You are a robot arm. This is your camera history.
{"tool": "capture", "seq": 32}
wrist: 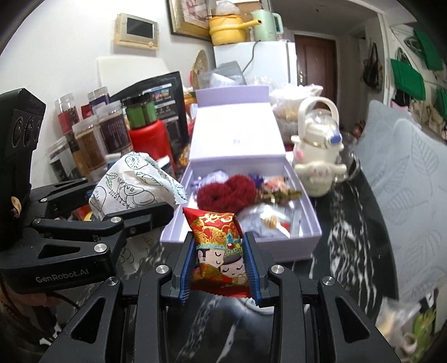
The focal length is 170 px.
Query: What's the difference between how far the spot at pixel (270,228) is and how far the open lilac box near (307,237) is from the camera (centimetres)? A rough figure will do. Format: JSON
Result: {"result_cm": 3}
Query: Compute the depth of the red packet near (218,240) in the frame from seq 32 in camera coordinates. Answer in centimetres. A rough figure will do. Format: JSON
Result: {"result_cm": 10}
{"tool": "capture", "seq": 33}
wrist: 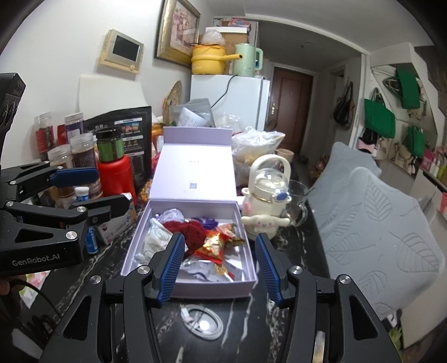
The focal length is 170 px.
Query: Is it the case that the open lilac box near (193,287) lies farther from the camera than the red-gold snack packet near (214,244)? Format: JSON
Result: {"result": false}
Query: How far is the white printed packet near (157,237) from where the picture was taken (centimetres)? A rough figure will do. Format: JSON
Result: {"result_cm": 28}
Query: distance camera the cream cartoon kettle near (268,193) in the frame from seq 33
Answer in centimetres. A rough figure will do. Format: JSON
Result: {"result_cm": 32}
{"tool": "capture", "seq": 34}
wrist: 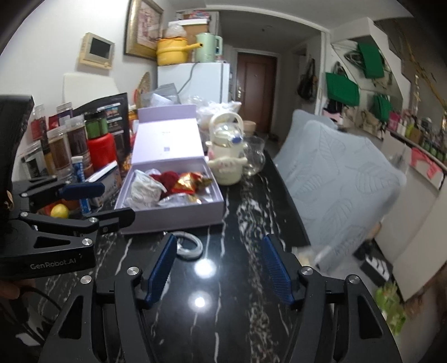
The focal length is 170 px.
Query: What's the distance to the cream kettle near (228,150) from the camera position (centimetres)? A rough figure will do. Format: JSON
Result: {"result_cm": 42}
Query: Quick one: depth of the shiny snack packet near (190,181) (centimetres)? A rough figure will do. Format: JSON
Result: {"result_cm": 37}
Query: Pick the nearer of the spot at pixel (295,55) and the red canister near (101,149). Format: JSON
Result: {"result": "red canister near (101,149)"}
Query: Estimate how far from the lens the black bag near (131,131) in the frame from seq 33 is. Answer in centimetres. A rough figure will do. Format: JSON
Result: {"result_cm": 44}
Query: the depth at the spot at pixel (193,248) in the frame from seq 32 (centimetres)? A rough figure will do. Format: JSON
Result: {"result_cm": 10}
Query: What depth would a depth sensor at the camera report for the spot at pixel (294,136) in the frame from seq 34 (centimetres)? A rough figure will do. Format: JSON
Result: {"result_cm": 93}
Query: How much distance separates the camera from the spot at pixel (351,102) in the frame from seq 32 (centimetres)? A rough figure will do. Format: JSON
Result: {"result_cm": 204}
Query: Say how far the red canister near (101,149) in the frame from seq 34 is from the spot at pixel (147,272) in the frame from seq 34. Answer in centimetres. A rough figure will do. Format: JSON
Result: {"result_cm": 48}
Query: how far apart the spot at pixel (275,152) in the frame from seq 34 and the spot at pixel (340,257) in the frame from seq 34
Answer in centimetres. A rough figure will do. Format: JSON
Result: {"result_cm": 281}
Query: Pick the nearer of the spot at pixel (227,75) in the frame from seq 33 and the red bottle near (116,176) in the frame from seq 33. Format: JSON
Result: {"result": "red bottle near (116,176) in the frame from seq 33"}
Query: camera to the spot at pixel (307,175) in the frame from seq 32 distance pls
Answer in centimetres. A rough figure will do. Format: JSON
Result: {"result_cm": 28}
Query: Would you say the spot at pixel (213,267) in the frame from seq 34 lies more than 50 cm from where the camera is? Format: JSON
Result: {"result": false}
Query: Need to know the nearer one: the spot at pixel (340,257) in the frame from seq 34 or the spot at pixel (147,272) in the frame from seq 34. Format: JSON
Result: {"result": "spot at pixel (147,272) in the frame from seq 34"}
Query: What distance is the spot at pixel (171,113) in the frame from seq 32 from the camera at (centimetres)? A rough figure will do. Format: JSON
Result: {"result_cm": 44}
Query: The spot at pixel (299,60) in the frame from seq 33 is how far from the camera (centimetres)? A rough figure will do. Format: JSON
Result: {"result_cm": 220}
